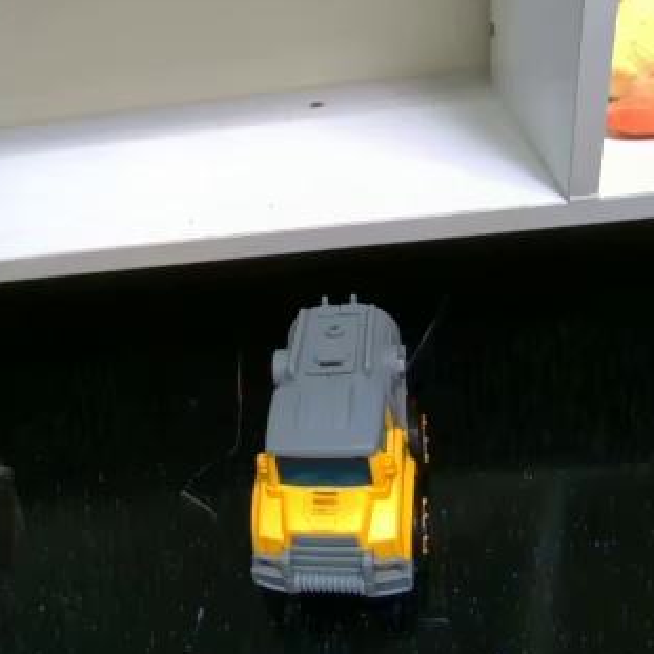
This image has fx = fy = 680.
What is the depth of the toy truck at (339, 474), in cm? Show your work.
True size ≈ 10.6 cm
Edges: (339, 305), (339, 594)
Apparent size = 594 − 305 = 289 px
Distance from the camera = focal length × true size / apparent size = 680 × 10.6 / 289 = 24.9 cm
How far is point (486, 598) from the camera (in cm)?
24.8
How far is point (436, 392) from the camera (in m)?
0.343
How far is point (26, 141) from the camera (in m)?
0.447
